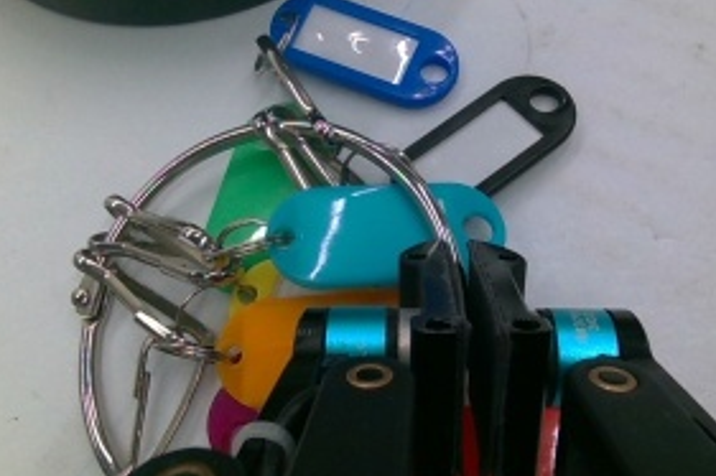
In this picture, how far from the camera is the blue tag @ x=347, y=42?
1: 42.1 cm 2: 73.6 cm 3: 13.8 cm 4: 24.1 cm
3

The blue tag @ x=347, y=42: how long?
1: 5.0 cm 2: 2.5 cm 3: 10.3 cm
1

